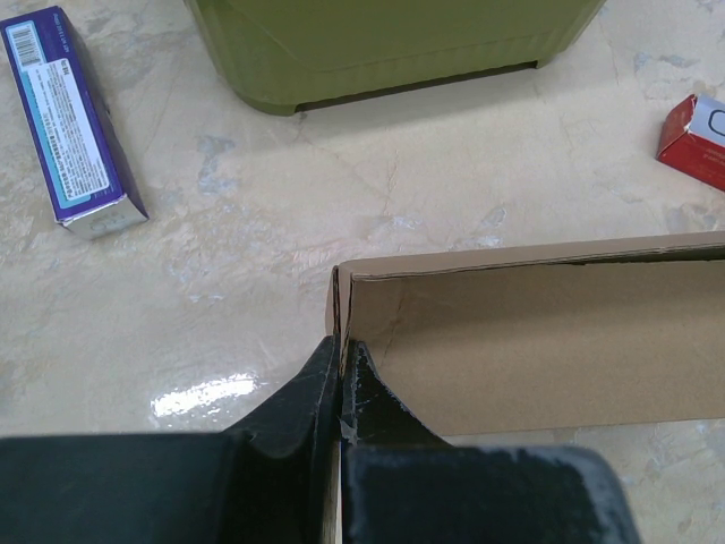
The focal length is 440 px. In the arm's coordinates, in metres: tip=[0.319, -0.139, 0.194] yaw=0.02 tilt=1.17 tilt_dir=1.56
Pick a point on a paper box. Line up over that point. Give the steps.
Paper box: pixel (597, 333)
Spot straight below the gripper: (341, 389)
Gap right in the picture ≈ 0.094 m
Gap up in the picture ≈ 0.007 m
Picture right, in the arm's axes = (cos(yaw), sin(yaw)) = (cos(0.02), sin(0.02)) = (1.000, 0.020)
Picture up, in the arm's axes = (-sin(yaw), cos(yaw)) = (-0.020, 1.000)
Move = gap right × picture right + gap up × picture up = 0.094 × (1.000, 0.020) + 0.007 × (-0.020, 1.000) = (0.094, 0.009) m
Goal = tip + move = (0.319, -0.139) + (0.094, 0.009) = (0.413, -0.130) m
Distance to move = √(0.094² + 0.009²) = 0.094 m
Lined up before moving (within 0.02 m)? 0.094 ≥ 0.02, so no
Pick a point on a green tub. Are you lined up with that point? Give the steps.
Green tub: pixel (286, 53)
Spot straight below the gripper: (341, 389)
Gap right in the picture ≈ -0.042 m
Gap up in the picture ≈ 0.219 m
Picture right, in the arm's axes = (cos(yaw), sin(yaw)) = (cos(0.02), sin(0.02)) = (1.000, 0.020)
Picture up, in the arm's axes = (-sin(yaw), cos(yaw)) = (-0.020, 1.000)
Move = gap right × picture right + gap up × picture up = -0.042 × (1.000, 0.020) + 0.219 × (-0.020, 1.000) = (-0.046, 0.218) m
Goal = tip + move = (0.319, -0.139) + (-0.046, 0.218) = (0.273, 0.079) m
Distance to move = √((-0.046)² + 0.218²) = 0.223 m
Lined up (within 0.02 m)? 0.223 ≥ 0.02, so no
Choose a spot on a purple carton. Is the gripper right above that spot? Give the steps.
Purple carton: pixel (88, 178)
Spot straight below the gripper: (341, 389)
Gap right in the picture ≈ -0.181 m
Gap up in the picture ≈ 0.142 m
Picture right, in the arm's axes = (cos(yaw), sin(yaw)) = (cos(0.02), sin(0.02)) = (1.000, 0.020)
Picture up, in the arm's axes = (-sin(yaw), cos(yaw)) = (-0.020, 1.000)
Move = gap right × picture right + gap up × picture up = -0.181 × (1.000, 0.020) + 0.142 × (-0.020, 1.000) = (-0.184, 0.138) m
Goal = tip + move = (0.319, -0.139) + (-0.184, 0.138) = (0.135, -0.001) m
Distance to move = √((-0.184)² + 0.138²) = 0.230 m
Lined up (within 0.02 m)? 0.230 ≥ 0.02, so no
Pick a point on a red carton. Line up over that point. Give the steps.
Red carton: pixel (693, 133)
Spot straight below the gripper: (341, 389)
Gap right in the picture ≈ 0.292 m
Gap up in the picture ≈ 0.204 m
Picture right, in the arm's axes = (cos(yaw), sin(yaw)) = (cos(0.02), sin(0.02)) = (1.000, 0.020)
Picture up, in the arm's axes = (-sin(yaw), cos(yaw)) = (-0.020, 1.000)
Move = gap right × picture right + gap up × picture up = 0.292 × (1.000, 0.020) + 0.204 × (-0.020, 1.000) = (0.288, 0.210) m
Goal = tip + move = (0.319, -0.139) + (0.288, 0.210) = (0.607, 0.071) m
Distance to move = √(0.288² + 0.210²) = 0.356 m
Lined up before moving (within 0.02 m)? 0.356 ≥ 0.02, so no
